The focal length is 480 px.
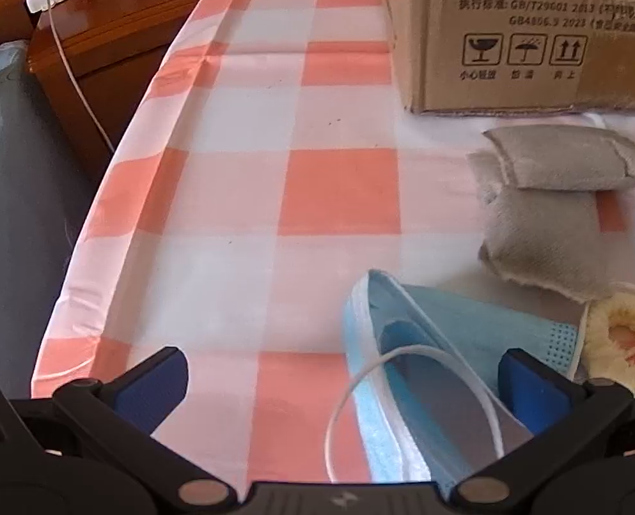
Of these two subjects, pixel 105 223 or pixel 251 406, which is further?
pixel 105 223

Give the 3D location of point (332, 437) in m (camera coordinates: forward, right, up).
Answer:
(0.157, 0.005, -0.063)

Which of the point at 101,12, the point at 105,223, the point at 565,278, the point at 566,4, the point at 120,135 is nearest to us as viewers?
the point at 565,278

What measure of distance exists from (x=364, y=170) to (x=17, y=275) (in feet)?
1.194

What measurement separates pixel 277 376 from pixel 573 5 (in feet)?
0.710

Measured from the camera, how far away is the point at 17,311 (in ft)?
1.243

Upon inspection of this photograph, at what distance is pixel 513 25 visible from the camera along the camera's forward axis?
19.7cm

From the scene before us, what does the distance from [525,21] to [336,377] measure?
18.5 centimetres

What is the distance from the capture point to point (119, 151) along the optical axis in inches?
10.52

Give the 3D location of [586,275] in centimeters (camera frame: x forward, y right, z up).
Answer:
(16.0, 10.1, -0.7)

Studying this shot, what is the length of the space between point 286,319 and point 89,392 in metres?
0.104

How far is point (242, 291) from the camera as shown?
198mm

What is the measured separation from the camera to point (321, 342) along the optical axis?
18.1cm

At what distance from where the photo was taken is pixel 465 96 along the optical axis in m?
0.235

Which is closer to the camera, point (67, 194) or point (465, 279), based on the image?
point (465, 279)

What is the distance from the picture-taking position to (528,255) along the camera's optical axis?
0.167 meters

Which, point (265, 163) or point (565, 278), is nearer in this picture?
point (565, 278)

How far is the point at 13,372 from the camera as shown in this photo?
13.28 inches

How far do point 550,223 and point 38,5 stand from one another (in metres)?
0.761

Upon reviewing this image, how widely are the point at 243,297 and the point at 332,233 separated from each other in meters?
0.048

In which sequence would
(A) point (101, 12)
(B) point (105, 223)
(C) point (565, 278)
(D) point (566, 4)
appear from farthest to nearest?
(A) point (101, 12)
(B) point (105, 223)
(D) point (566, 4)
(C) point (565, 278)

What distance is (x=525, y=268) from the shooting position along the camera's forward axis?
0.165 m

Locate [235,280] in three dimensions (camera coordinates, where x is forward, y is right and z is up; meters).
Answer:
(0.201, -0.035, -0.010)
